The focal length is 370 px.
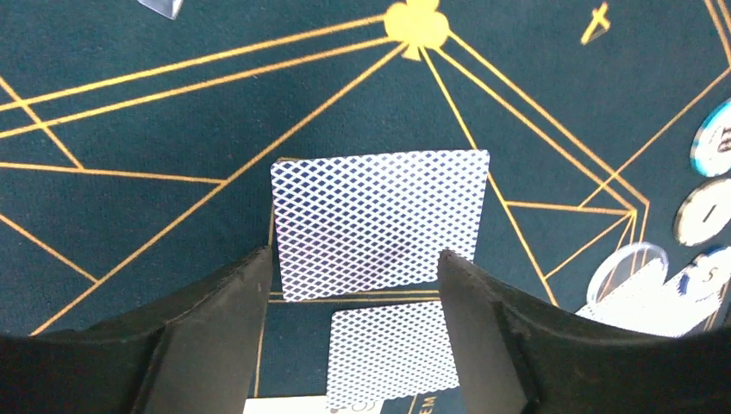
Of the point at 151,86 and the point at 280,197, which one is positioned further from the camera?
the point at 280,197

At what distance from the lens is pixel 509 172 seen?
16.5cm

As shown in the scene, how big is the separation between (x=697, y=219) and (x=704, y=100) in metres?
0.070

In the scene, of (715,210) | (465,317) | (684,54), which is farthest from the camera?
(715,210)

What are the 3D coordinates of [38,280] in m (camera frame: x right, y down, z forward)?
(-0.113, 0.025, 0.130)

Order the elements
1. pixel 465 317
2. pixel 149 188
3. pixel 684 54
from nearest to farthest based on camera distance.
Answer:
1. pixel 465 317
2. pixel 149 188
3. pixel 684 54

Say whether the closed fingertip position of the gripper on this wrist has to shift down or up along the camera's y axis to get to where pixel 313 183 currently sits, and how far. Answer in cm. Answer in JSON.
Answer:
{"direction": "up", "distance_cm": 2.8}

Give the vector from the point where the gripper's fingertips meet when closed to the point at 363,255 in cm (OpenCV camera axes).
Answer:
(0.4, 0.2, 1.3)

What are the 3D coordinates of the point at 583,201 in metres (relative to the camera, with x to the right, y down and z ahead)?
(0.112, -0.005, 0.184)

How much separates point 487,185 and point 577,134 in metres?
0.048

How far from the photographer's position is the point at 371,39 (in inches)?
5.03

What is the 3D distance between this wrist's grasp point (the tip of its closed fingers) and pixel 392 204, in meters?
0.027

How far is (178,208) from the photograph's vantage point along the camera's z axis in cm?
13.3

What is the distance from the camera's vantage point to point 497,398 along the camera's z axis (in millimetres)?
82

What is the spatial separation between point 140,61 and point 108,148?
0.030 meters

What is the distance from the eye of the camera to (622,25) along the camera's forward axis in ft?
0.494

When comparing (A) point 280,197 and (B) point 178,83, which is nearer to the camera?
(B) point 178,83

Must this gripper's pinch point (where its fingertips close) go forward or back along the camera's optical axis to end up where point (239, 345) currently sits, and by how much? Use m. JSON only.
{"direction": "back", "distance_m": 0.043}

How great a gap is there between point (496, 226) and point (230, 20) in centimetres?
13.8

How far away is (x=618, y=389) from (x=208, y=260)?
0.133 m

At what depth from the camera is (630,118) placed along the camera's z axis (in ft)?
0.560

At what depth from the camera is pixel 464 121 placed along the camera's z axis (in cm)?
14.9

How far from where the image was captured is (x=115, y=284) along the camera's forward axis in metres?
0.138

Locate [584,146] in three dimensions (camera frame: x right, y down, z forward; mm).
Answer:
(104, -30, 170)

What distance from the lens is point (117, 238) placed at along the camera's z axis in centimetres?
13.2

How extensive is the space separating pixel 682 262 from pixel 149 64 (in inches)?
11.64

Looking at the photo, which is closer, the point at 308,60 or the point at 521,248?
the point at 308,60
